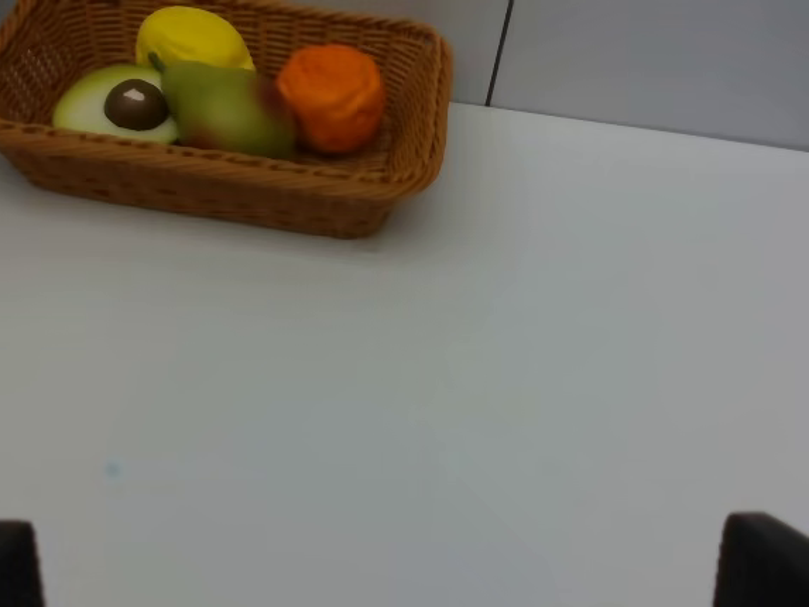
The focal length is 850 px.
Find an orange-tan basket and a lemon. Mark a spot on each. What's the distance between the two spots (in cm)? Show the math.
Orange-tan basket: at (189, 185), depth: about 51.4 cm
Lemon: at (195, 34), depth: about 56.1 cm
Gap across the image: about 10.7 cm
Depth gap = 56.1 - 51.4 = 4.7 cm
Total distance = sqrt(gap across the image^2 + depth gap^2) = sqrt(10.7^2 + 4.7^2) = 11.7 cm
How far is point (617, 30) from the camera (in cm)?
61.4
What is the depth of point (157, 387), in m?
0.461
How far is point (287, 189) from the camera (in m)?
0.488
